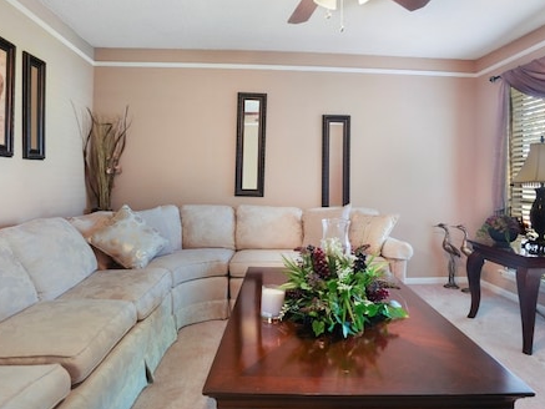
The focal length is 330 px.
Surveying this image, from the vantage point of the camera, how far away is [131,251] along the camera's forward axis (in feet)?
8.43

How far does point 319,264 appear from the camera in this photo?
1.53m

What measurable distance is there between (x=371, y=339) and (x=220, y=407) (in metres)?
0.66

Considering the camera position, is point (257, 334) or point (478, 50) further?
point (478, 50)

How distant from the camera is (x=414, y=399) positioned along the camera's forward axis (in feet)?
3.40

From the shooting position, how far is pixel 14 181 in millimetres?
2500

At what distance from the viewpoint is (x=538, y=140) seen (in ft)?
9.98

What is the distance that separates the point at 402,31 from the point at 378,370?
9.99 feet

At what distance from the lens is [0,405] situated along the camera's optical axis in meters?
1.04

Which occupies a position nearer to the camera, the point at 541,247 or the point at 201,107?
the point at 541,247

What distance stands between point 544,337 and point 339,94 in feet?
9.43

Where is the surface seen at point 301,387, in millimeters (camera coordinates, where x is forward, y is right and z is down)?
(1077, 92, 565)

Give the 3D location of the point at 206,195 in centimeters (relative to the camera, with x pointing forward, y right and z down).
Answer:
(382, -75, -12)

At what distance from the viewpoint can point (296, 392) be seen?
1053mm

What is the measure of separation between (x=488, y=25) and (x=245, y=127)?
2.55 meters

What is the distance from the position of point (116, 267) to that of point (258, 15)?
2.41m

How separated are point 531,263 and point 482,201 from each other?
1.69 meters

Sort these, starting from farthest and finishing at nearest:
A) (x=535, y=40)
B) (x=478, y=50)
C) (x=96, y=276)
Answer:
1. (x=478, y=50)
2. (x=535, y=40)
3. (x=96, y=276)

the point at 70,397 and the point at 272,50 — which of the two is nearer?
the point at 70,397

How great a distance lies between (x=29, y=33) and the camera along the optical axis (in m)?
2.58

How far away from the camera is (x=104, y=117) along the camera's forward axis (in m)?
3.70

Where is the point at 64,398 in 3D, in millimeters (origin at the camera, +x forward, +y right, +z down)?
(1297, -762, 706)

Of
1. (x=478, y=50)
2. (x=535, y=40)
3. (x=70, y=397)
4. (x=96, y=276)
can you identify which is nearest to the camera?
(x=70, y=397)
